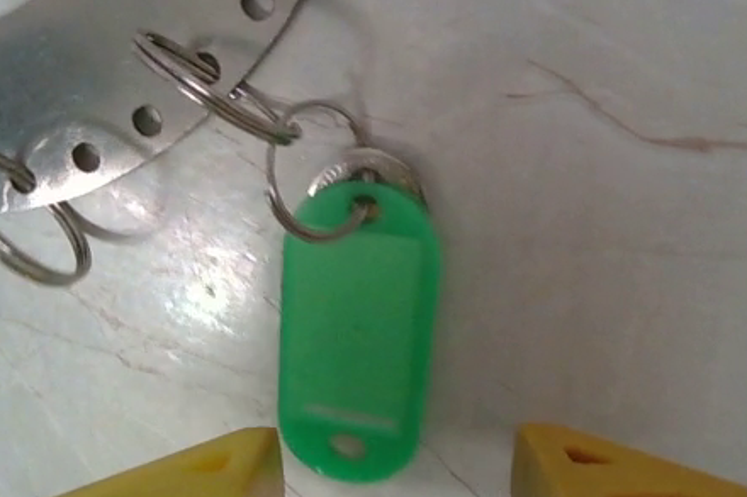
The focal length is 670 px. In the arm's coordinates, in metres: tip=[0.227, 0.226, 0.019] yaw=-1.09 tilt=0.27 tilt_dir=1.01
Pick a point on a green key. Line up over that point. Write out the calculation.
Green key: pixel (355, 331)
Where the gripper would land: (400, 440)
Gap right in the image ≈ -0.007 m
Gap up in the image ≈ 0.017 m
Image right, in the arm's axes = (cos(yaw), sin(yaw)) = (cos(-1.09), sin(-1.09)) = (0.462, -0.887)
Image up, in the arm's axes = (-sin(yaw), cos(yaw)) = (0.887, 0.462)
Move = gap right · image right + gap up · image up = -0.007 · (0.462, -0.887) + 0.017 · (0.887, 0.462) = (0.012, 0.014) m
New position = tip + move = (0.227, 0.226) + (0.012, 0.014) = (0.239, 0.240) m
Distance to move = √(0.012² + 0.014²) = 0.018 m
Lined up already (within 0.02 m)? 0.018 < 0.02, so yes
